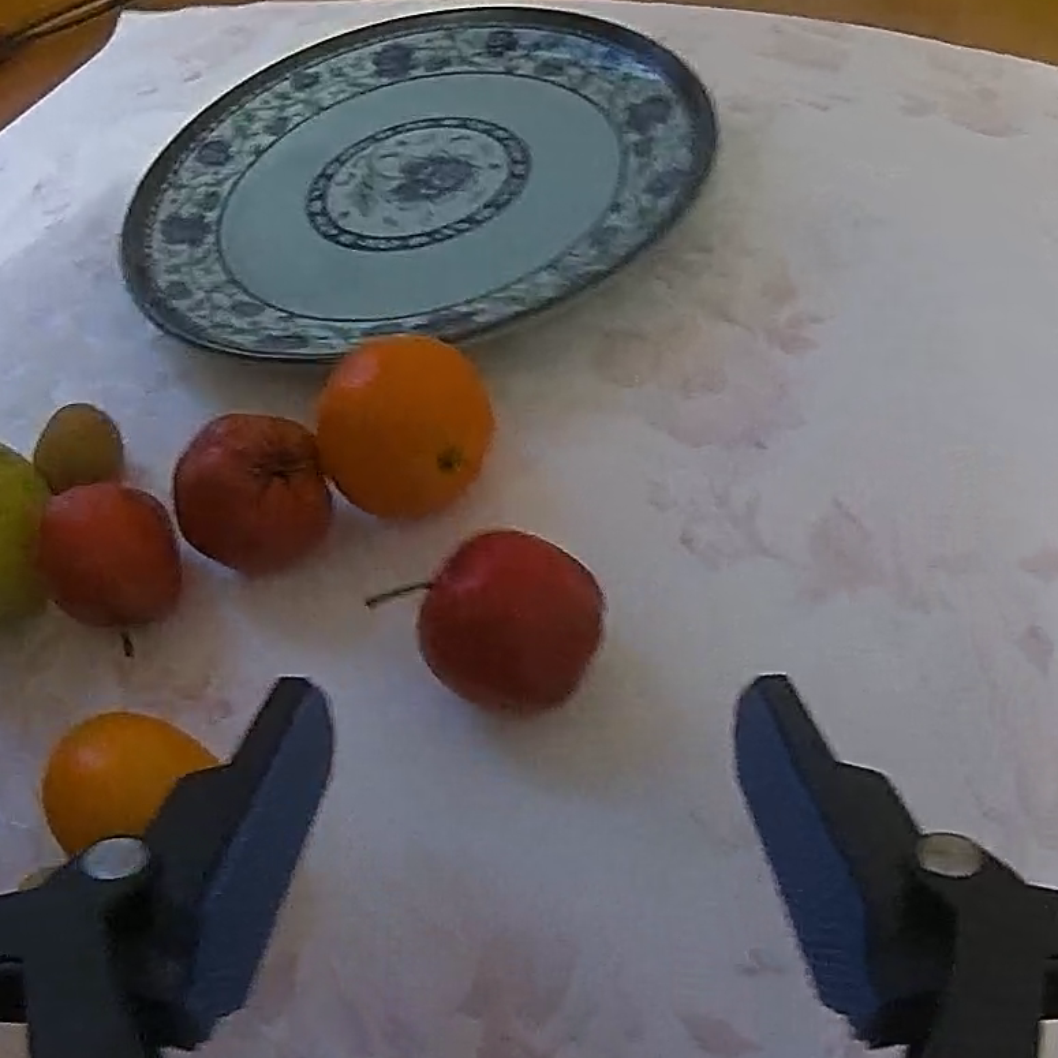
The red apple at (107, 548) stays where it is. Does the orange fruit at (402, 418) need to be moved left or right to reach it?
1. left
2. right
1
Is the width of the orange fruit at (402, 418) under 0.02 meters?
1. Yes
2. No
2
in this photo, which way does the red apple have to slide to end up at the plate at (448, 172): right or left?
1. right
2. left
1
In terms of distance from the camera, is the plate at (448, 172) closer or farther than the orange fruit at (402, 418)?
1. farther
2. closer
1
